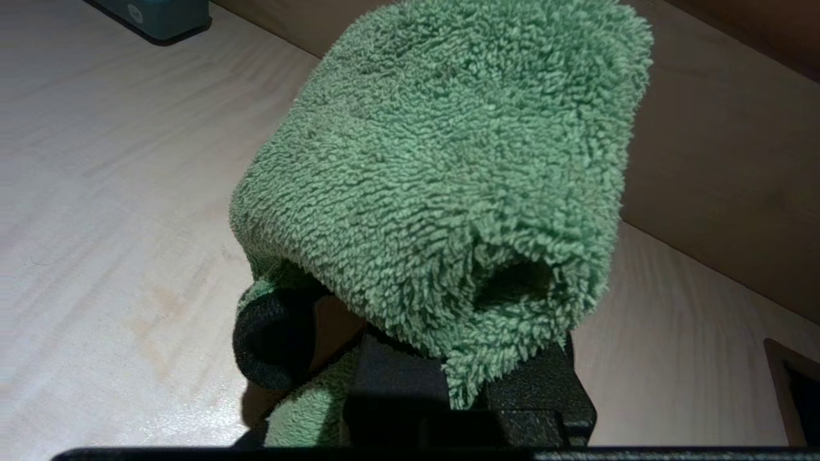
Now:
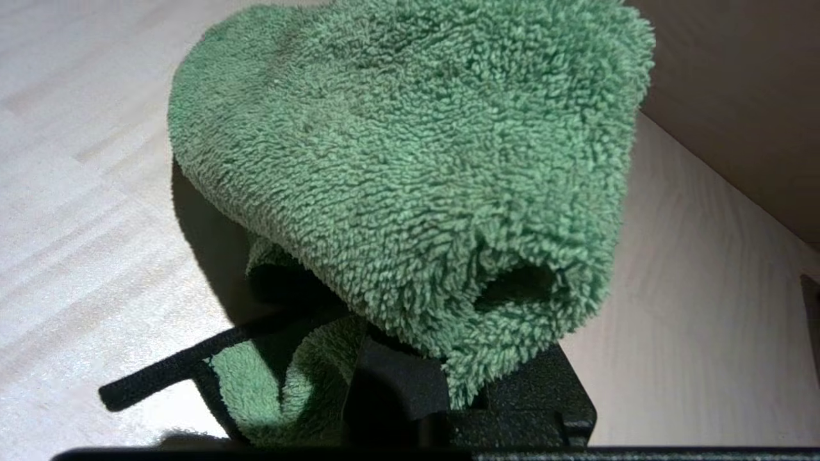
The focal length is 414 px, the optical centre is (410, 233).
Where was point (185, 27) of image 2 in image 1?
[41, 248]
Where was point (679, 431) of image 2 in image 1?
out of view
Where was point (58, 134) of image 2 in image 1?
out of view
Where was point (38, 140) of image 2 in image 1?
out of view
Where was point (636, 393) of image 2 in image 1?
out of view
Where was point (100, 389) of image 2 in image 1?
out of view
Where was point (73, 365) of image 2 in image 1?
out of view
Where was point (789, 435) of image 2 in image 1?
out of view
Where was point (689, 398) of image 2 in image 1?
out of view
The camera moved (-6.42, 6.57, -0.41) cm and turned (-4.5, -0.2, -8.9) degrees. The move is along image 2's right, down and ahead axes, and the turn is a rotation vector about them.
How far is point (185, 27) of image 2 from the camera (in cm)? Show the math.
Match in image 1: (41, 248)
Lens distortion: small
Without the rotation = (41, 248) rotated by (4.5, 0.2, 8.9) degrees = (46, 158)
Disparity in x = 46 - 185 = -139 px
Pixels from centre = 46 - 410 = -364 px
Depth = (focal length * move right - pixels from centre * move ahead) / disparity = (414 * (-6.42) - (-364) * (-0.41)) / (-139) = (-2657.88 - 149.24) / (-139) = -2807.12 / (-139) = 20.2 cm
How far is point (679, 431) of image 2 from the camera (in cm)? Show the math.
Match in image 1: out of view, so can't triangulate
Depth ≈ 21.1 cm
